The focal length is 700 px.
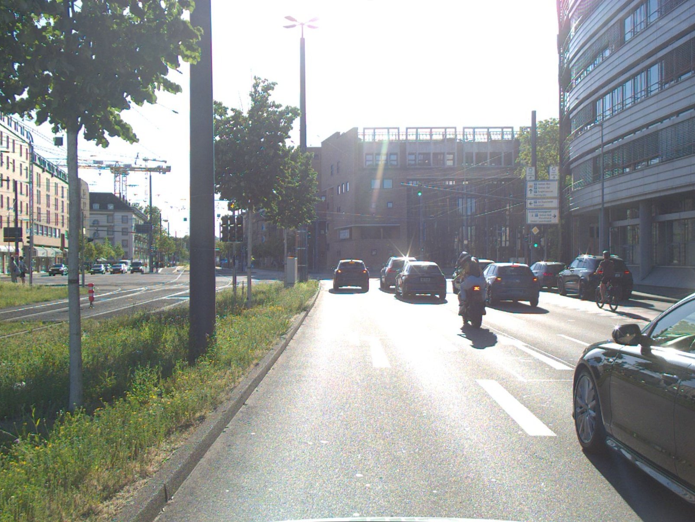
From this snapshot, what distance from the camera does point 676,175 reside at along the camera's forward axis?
1235 inches

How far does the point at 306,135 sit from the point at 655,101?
18272 mm

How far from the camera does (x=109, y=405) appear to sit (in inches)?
270

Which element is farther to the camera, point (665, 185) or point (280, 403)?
point (665, 185)

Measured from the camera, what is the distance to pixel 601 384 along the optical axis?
5.55 m

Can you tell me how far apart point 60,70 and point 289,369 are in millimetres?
5170

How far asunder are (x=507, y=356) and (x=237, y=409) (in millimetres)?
5771

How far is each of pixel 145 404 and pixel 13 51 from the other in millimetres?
3118

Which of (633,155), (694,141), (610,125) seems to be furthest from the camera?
(610,125)

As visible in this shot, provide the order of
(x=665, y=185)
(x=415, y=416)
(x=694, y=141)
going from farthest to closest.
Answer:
(x=665, y=185), (x=694, y=141), (x=415, y=416)

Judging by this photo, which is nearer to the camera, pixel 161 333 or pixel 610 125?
pixel 161 333

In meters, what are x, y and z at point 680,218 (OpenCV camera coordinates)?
(16.08, -1.95, 33.43)

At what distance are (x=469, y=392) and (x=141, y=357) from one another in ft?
17.0

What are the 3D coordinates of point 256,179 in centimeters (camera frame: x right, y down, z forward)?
(-227, -193, 1754)

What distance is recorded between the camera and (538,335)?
14.7 m

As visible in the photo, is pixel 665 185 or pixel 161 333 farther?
pixel 665 185

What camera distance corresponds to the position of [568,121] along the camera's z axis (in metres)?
52.2

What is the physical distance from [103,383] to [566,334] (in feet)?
34.1

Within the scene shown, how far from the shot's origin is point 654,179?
33401mm

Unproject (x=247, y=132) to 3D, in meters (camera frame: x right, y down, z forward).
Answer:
(-2.51, -3.07, 17.78)

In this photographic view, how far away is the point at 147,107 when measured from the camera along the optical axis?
6.85 meters

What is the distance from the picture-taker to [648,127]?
1359 inches

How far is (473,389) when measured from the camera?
8.42 meters
